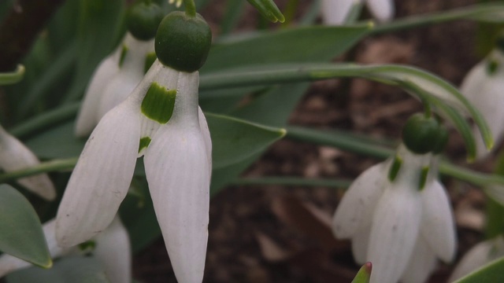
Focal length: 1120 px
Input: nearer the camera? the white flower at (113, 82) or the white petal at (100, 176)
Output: the white petal
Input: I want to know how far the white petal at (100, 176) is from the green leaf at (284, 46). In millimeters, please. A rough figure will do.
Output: around 79 millimetres
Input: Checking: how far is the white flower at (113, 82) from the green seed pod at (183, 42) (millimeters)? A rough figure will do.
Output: around 40 millimetres
